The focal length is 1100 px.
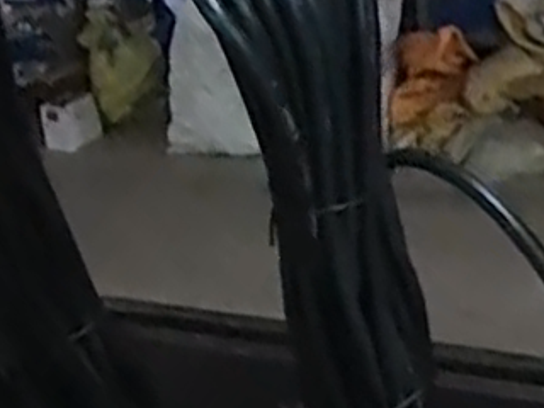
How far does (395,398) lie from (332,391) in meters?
0.029

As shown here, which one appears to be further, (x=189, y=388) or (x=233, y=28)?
(x=189, y=388)

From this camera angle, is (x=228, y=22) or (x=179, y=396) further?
(x=179, y=396)

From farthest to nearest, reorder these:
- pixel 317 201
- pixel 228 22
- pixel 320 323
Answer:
pixel 320 323 → pixel 317 201 → pixel 228 22

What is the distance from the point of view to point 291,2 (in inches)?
15.28

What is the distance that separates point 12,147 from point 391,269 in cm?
21.6

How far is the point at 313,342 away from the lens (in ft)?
1.611

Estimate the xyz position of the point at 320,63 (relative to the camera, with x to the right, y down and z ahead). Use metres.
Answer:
(0.018, -0.051, 0.406)

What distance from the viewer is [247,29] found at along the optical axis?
1.246ft

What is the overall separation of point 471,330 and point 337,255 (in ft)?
3.922

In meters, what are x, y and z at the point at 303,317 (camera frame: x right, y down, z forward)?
(0.014, 0.050, 0.484)

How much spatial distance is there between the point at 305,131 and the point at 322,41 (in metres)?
0.034

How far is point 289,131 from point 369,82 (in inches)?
1.77

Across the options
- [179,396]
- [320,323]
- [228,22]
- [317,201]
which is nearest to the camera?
[228,22]

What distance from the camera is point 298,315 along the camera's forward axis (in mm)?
485

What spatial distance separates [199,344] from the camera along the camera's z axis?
49.48 inches

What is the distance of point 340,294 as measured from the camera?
0.467 m

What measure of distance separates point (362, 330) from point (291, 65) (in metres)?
0.140

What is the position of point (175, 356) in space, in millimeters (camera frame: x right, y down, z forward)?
(-108, 171, 1234)

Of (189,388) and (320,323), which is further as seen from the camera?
(189,388)

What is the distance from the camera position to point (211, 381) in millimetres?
1277

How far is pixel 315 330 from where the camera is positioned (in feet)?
1.596

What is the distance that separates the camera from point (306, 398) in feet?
1.684
